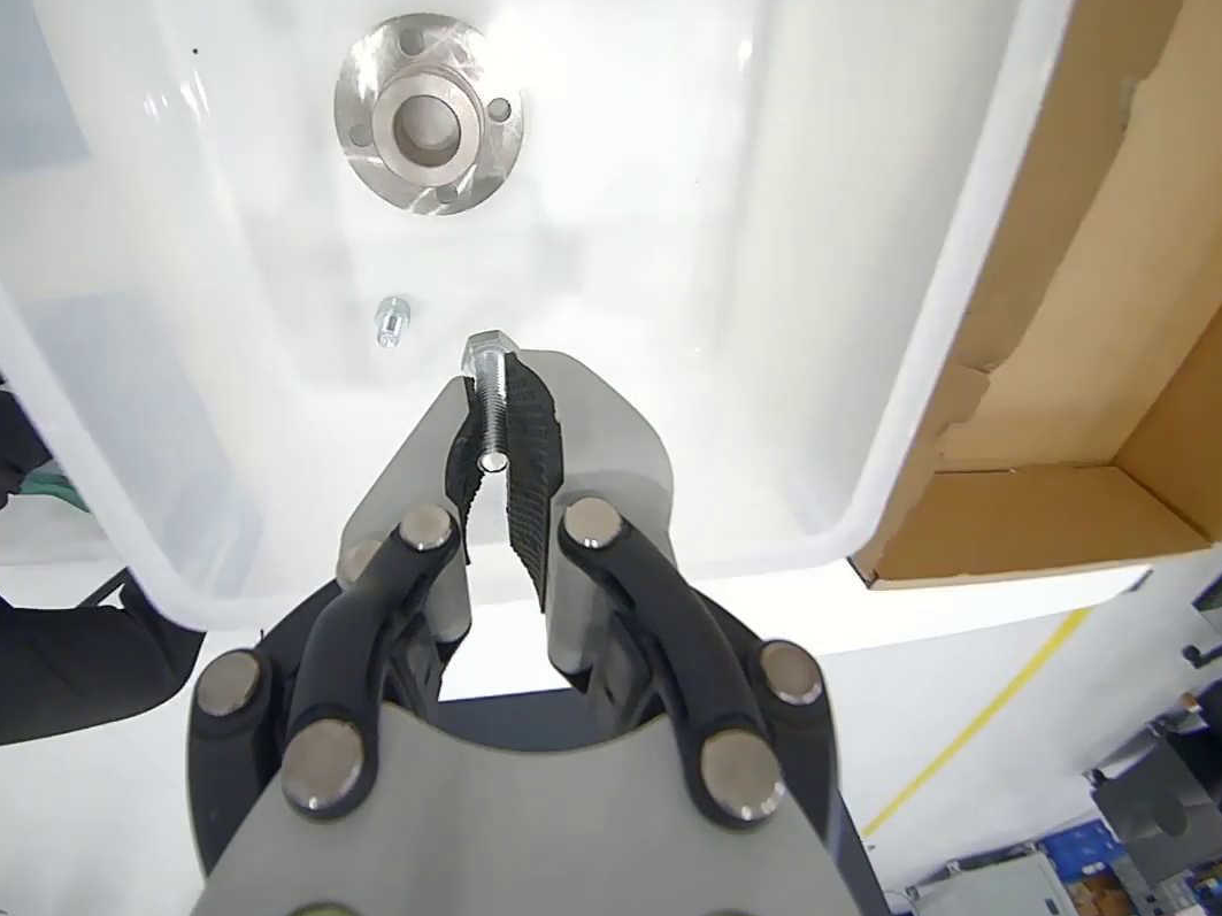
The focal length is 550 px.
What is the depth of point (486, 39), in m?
0.155
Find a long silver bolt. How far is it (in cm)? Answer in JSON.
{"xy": [390, 321], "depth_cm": 19.8}
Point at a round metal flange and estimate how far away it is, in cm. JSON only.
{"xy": [436, 59], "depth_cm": 15.5}
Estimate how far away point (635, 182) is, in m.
0.185
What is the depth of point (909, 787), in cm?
276.7
